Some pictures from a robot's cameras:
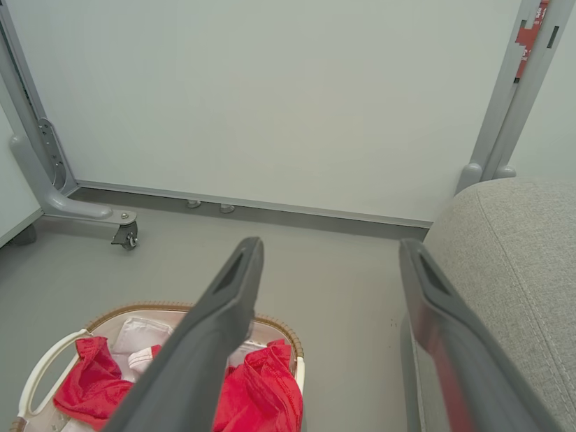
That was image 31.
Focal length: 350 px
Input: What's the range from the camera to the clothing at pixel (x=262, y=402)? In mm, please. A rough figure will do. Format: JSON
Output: {"result_mm": 379}
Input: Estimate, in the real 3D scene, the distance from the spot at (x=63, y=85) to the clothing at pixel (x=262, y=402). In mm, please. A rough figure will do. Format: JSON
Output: {"result_mm": 806}
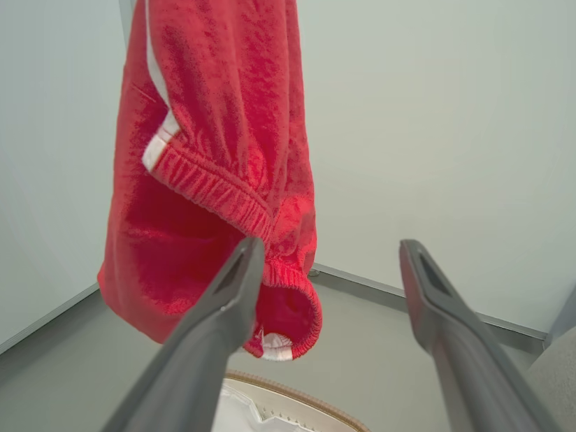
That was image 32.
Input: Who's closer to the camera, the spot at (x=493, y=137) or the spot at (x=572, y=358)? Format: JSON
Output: {"result": "spot at (x=572, y=358)"}
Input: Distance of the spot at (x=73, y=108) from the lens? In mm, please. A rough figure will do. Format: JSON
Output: {"result_mm": 651}
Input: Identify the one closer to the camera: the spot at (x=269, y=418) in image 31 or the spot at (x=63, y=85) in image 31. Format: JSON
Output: {"result": "spot at (x=269, y=418) in image 31"}
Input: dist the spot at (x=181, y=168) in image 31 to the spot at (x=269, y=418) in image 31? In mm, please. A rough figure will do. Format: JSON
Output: {"result_mm": 643}
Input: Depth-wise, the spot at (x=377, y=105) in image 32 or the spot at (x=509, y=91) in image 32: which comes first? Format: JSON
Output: {"result": "spot at (x=509, y=91) in image 32"}
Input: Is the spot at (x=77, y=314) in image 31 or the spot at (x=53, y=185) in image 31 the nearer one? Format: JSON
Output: {"result": "spot at (x=77, y=314) in image 31"}
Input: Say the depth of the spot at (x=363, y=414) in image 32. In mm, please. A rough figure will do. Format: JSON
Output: {"result_mm": 579}
